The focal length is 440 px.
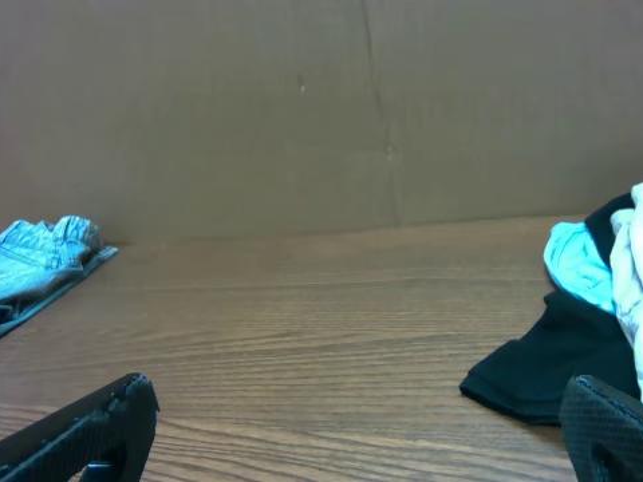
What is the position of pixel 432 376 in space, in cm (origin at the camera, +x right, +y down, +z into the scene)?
(9.2, 11.3, 35.4)

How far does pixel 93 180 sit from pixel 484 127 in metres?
0.64

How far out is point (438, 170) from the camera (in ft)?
1.92

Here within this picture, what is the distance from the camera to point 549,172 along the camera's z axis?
54.1 cm

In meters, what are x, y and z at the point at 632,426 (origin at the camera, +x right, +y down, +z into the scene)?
(0.052, 0.031, 0.068)

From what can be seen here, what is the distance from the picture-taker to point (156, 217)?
2.556 feet

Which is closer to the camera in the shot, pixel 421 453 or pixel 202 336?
pixel 421 453

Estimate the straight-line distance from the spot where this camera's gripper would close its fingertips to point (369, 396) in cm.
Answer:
27.4

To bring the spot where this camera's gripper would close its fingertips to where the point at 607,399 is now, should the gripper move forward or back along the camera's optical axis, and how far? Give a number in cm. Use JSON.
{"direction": "back", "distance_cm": 1.9}

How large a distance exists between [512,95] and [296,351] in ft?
1.29

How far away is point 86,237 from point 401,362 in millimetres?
585

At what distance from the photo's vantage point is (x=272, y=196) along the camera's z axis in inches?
26.87

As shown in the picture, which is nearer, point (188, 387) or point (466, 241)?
point (188, 387)

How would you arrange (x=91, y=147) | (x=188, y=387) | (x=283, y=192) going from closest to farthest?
1. (x=188, y=387)
2. (x=283, y=192)
3. (x=91, y=147)

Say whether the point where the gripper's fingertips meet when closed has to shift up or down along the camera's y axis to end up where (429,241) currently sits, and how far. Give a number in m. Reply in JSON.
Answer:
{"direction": "up", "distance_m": 0.034}

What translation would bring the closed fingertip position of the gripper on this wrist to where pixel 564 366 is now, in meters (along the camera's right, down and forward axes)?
(0.176, 0.060, 0.218)

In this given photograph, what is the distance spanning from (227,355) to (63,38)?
1.744ft

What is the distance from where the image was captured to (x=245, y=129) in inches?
25.13

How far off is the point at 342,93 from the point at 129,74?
319 mm

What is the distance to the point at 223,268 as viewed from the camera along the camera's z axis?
2.120 ft

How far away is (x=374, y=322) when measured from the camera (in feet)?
1.45

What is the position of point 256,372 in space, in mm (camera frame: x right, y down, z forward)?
(-59, 123, 411)

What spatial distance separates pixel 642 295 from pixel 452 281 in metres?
0.19

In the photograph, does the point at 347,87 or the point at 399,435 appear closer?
the point at 399,435

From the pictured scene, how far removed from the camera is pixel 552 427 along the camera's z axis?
28.2cm

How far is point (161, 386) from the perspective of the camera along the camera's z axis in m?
0.43

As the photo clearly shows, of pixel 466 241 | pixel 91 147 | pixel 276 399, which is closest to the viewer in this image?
pixel 276 399
